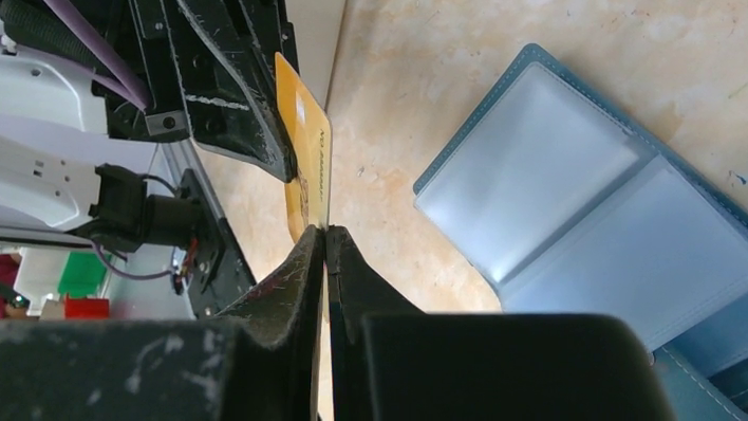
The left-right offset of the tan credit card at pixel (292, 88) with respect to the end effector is 0.012 m to the left.
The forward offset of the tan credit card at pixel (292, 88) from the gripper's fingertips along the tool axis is 0.039 m.
